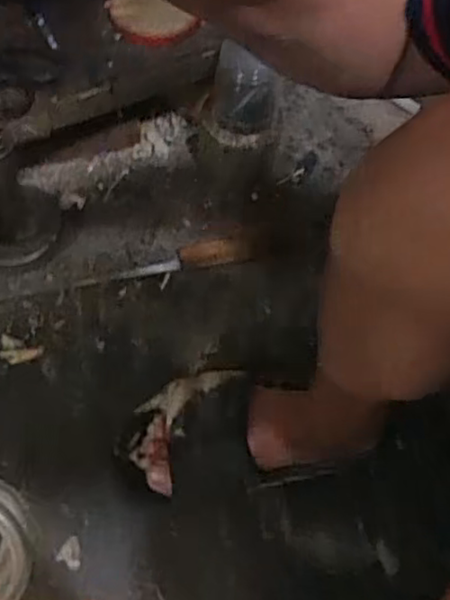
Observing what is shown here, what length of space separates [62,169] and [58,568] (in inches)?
17.69

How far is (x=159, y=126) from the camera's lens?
0.851 metres

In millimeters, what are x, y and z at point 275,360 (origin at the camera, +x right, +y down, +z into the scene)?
(54, 61, 734)

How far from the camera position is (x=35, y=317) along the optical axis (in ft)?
2.354

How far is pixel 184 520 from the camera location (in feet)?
2.140

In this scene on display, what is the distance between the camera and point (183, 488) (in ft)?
2.145

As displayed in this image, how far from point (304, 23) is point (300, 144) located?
59.1cm

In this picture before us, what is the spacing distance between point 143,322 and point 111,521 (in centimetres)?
20.3

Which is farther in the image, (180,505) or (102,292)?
(102,292)

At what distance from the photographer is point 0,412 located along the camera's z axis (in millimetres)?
674

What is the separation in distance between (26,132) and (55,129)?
32mm

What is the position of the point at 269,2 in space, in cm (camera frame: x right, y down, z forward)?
(2.0, -12.8, 25.5)

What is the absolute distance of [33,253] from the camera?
0.732 metres

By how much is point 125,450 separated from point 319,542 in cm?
20.3

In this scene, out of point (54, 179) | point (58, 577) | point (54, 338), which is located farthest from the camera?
point (54, 179)

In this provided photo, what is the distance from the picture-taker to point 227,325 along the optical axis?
74.2 centimetres

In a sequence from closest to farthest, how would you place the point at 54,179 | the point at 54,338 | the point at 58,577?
the point at 58,577
the point at 54,338
the point at 54,179

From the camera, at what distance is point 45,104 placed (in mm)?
643

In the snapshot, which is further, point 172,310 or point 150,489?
point 172,310

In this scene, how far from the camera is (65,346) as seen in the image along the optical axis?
0.715 metres

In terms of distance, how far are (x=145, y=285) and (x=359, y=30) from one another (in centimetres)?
48.8

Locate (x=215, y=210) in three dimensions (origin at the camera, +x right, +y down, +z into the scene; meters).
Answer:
(-0.013, -0.115, 0.794)

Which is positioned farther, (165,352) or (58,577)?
(165,352)
